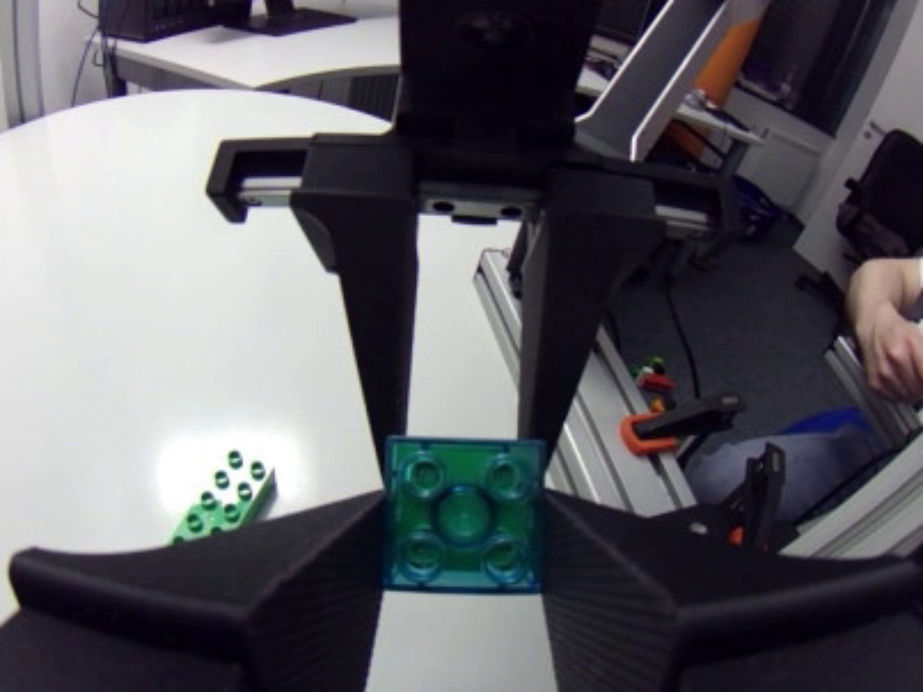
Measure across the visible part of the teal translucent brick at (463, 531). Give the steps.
Physical span ≈ 3.0 cm
Opposite edges: (462, 589), (465, 440)
Span in pixels = √((465 - 462)² + (589 - 440)²) = 149 px
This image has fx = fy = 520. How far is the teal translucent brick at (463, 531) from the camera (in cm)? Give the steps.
Depth = focal length × physical span / span in pixels = 520 × 3.0 / 149 = 10.5 cm
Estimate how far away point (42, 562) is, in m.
0.038
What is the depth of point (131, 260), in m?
0.401
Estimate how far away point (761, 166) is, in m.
2.591
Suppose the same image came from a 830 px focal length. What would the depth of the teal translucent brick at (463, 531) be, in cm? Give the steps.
Depth = focal length × physical span / span in pixels = 830 × 3.0 / 149 = 16.7 cm
